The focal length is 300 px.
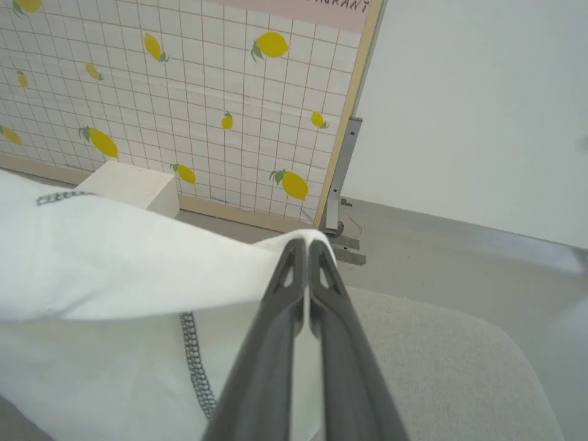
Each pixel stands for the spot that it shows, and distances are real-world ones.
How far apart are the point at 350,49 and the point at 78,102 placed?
2.481 ft

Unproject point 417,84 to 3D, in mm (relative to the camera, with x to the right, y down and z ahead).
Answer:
(340, -375, 821)

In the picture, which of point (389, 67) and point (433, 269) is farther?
point (433, 269)

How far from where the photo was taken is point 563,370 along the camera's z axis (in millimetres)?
797

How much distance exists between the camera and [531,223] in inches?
41.18

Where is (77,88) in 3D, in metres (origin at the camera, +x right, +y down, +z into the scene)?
(-0.590, -0.360, 0.801)

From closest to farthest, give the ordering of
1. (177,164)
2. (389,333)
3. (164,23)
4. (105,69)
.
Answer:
(389,333) → (164,23) → (105,69) → (177,164)

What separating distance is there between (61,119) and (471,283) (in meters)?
1.382

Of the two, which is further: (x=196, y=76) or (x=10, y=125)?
(x=10, y=125)

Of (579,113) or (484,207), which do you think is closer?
(579,113)

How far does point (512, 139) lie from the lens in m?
0.871

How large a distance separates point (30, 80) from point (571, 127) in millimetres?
1522

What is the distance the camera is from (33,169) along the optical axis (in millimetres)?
1038

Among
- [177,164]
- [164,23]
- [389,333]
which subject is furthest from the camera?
[177,164]

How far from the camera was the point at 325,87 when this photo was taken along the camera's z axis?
695 millimetres

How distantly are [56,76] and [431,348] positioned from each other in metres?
1.072

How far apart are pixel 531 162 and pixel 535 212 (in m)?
0.211

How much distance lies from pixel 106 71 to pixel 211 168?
0.357m

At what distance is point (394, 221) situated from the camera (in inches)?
46.01

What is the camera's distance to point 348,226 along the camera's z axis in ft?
3.632

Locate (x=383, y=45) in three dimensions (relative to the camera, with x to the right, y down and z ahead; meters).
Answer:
(0.232, -0.454, 0.772)

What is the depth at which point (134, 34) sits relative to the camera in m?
0.689

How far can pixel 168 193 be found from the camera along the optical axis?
0.934 m
